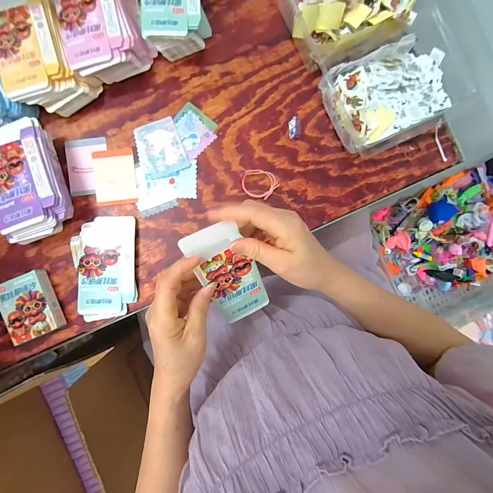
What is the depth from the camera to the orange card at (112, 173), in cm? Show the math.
Edges: (112, 149), (117, 205)
True span across the view: about 8.9 cm
Span in pixels = sqrt((117 - 112)^2 + (205 - 149)^2) = 56 px
Focal length: about 240 px
Distance = focal length * true span / span in pixels = 240 * 8.9 / 56 = 38.1 cm
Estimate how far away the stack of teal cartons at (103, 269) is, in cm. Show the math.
Edges: (102, 216), (105, 319)
True span across the view: about 15.9 cm
Span in pixels = sqrt((105 - 102)^2 + (319 - 216)^2) = 103 px
Distance = focal length * true span / span in pixels = 240 * 15.9 / 103 = 37.0 cm
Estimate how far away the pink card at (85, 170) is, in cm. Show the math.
Edges: (85, 138), (85, 195)
True span across the view: about 9.0 cm
Span in pixels = 195 - 138 = 57 px
Distance = focal length * true span / span in pixels = 240 * 9.0 / 57 = 37.9 cm
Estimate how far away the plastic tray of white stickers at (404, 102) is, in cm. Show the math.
Edges: (334, 127), (460, 69)
True span across the view: about 22.4 cm
Span in pixels = sqrt((460 - 334)^2 + (127 - 69)^2) = 139 px
Distance = focal length * true span / span in pixels = 240 * 22.4 / 139 = 38.7 cm
